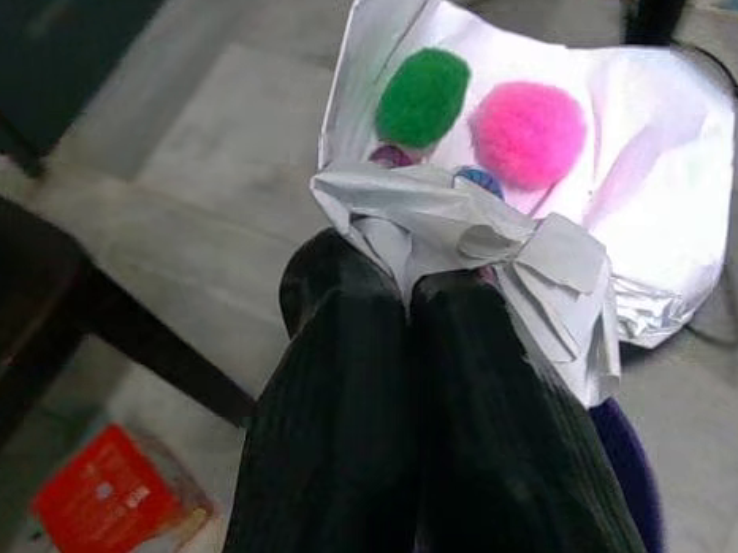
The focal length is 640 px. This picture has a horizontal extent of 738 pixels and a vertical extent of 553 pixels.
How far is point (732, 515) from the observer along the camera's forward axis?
2.238ft

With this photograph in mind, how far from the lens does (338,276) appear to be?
3.20 inches

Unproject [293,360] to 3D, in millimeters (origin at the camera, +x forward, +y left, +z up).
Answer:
(69, 8, -9)

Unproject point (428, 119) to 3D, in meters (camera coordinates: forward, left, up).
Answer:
(0.113, -0.010, 0.028)

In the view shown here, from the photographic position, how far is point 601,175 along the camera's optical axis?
12.7cm

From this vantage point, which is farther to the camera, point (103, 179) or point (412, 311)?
point (103, 179)

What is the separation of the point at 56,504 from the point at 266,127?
0.550 meters

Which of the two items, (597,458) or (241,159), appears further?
(241,159)

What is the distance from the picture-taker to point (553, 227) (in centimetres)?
11.1

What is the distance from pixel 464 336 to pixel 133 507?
665 mm

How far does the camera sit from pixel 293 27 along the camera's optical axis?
98.7 centimetres

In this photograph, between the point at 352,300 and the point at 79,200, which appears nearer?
the point at 352,300

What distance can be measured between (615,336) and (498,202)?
3.0 cm

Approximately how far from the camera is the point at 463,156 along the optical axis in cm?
11.8

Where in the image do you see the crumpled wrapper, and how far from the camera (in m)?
(531,202), 0.120 m

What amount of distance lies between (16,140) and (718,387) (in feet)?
3.139

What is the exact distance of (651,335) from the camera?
118mm

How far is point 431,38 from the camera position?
123mm
